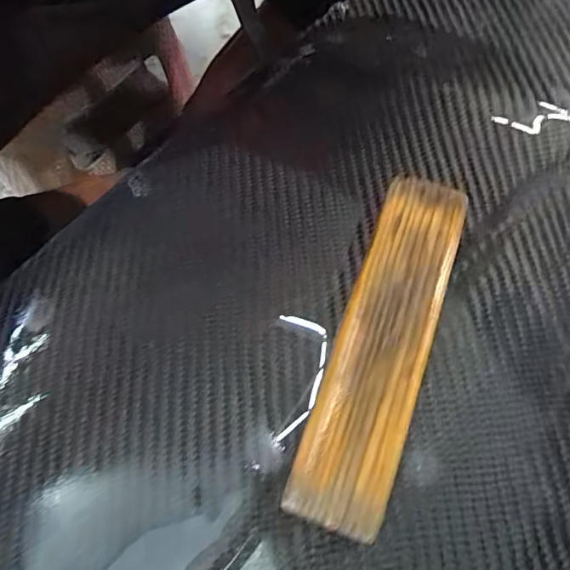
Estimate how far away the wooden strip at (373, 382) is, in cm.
20.0
